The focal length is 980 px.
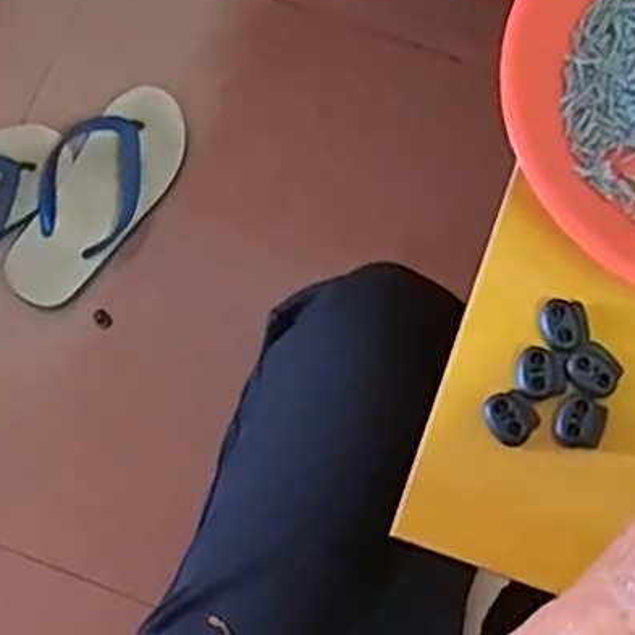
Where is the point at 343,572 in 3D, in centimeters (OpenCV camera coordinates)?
(1.2, 11.5, 43.7)

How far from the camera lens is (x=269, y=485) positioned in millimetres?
457

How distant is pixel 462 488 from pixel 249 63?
0.662 meters

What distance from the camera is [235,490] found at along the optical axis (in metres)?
0.470

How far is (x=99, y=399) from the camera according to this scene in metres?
0.898

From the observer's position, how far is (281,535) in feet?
1.458

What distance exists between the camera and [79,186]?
921mm

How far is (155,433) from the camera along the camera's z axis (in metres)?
0.905

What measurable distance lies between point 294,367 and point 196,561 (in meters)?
0.104

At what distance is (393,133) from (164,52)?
0.260 metres

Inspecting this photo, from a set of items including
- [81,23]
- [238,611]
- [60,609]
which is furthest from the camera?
[81,23]

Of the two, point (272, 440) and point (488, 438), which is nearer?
point (488, 438)

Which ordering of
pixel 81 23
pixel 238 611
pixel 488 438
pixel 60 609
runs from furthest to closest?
pixel 81 23
pixel 60 609
pixel 238 611
pixel 488 438

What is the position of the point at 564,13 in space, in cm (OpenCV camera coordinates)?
(10.6, -13.0, 42.8)

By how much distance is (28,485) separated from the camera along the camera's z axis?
0.879 m

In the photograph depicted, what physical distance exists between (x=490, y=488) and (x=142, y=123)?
650 millimetres

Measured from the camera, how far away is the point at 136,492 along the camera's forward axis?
898 millimetres

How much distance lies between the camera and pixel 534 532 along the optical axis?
1.243ft

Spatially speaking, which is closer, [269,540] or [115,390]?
[269,540]

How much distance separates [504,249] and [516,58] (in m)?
0.079

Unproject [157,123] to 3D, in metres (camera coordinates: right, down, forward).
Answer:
(-0.152, -0.183, 0.941)

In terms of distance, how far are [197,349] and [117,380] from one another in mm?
79

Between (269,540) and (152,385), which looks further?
(152,385)
